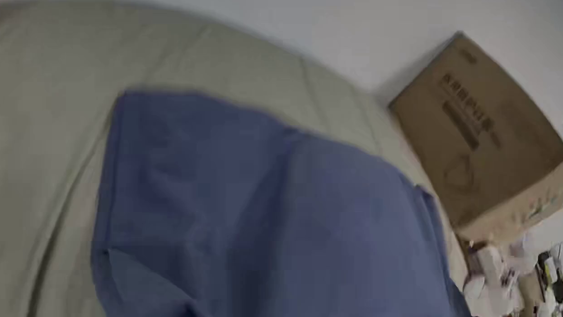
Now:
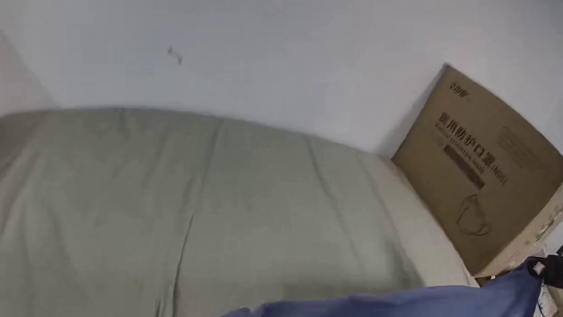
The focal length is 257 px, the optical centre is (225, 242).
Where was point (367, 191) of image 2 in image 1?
[357, 116]
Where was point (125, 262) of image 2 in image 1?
[75, 104]
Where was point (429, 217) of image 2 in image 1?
[417, 165]
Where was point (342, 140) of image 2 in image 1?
[339, 73]
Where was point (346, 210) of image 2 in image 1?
[332, 120]
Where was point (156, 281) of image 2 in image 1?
[102, 121]
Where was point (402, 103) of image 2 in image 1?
[408, 53]
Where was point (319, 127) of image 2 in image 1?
[317, 52]
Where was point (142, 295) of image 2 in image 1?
[83, 131]
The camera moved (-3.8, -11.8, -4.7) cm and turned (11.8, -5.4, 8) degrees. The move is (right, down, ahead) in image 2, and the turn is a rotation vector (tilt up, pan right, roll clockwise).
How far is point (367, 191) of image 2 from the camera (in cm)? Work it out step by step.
Same point in image 1: (357, 116)
Lens distortion: too large to triangulate
Estimated depth: about 64.9 cm
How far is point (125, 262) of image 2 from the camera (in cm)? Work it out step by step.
Same point in image 1: (75, 104)
Lens distortion: too large to triangulate
Estimated depth: about 34.6 cm
